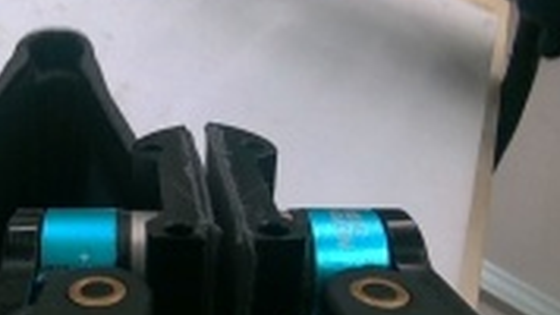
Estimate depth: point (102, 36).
342 mm
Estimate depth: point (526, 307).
1488 mm
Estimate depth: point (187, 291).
84 mm
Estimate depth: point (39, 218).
87 mm
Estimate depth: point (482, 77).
472 mm
